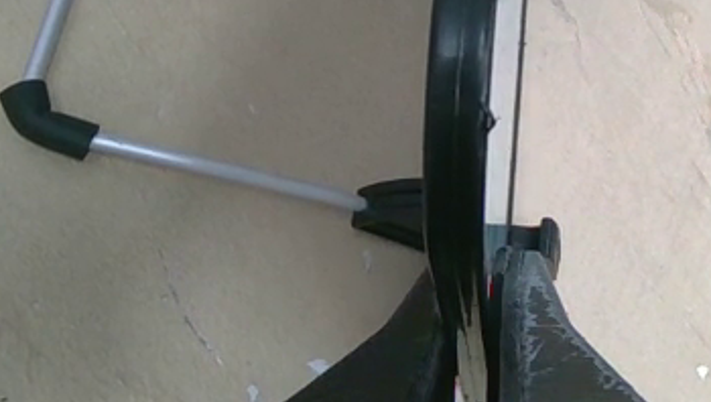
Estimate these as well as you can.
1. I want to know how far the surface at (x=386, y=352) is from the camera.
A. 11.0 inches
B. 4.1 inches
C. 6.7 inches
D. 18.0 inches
B
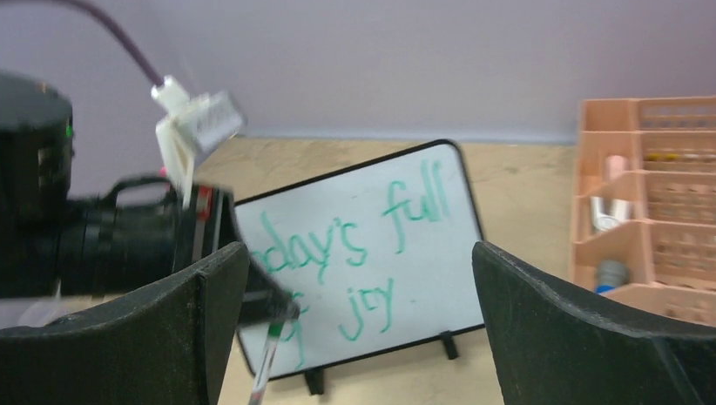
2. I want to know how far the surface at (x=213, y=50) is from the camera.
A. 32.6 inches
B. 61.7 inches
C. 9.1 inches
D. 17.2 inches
A
